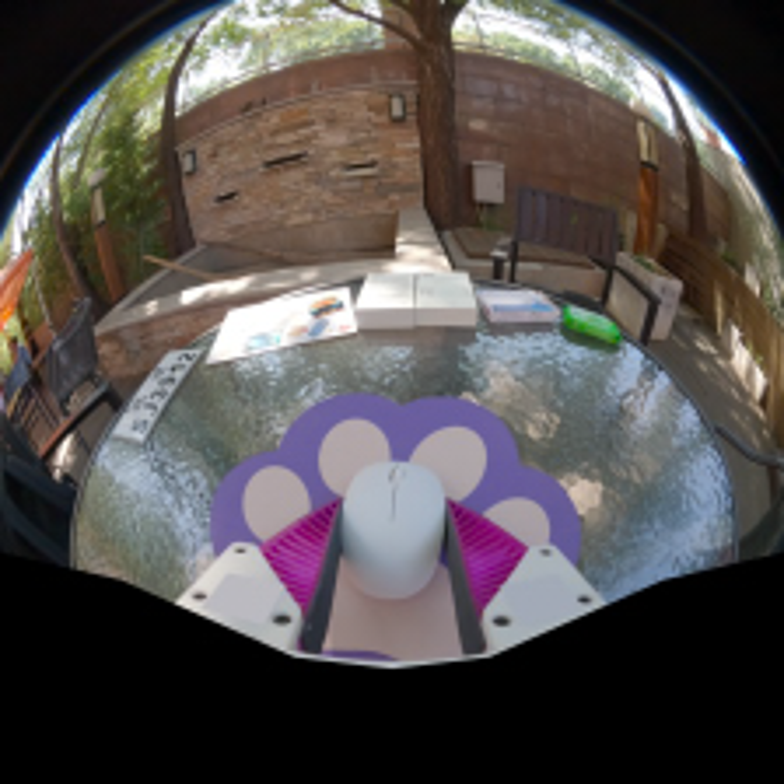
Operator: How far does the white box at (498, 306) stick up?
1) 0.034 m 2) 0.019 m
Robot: 2
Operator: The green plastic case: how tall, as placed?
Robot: 0.022 m
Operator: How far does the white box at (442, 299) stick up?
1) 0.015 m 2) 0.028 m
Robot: 2
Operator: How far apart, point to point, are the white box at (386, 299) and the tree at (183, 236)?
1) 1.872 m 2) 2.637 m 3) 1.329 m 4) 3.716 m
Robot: 4
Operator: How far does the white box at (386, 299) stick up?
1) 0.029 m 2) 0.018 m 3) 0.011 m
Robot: 1
